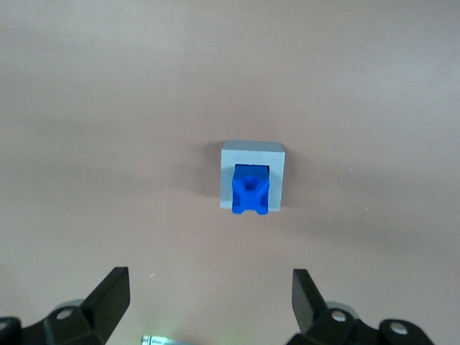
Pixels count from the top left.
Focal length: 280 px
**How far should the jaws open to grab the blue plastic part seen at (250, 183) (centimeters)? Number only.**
4.6

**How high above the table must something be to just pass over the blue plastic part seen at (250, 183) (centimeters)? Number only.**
13.7

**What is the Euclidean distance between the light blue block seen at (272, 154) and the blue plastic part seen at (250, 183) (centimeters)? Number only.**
5.9

